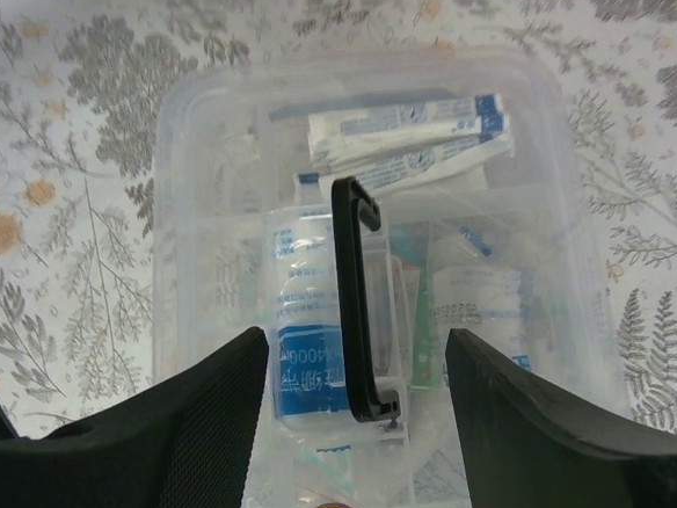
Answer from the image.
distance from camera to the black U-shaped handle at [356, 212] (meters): 0.164
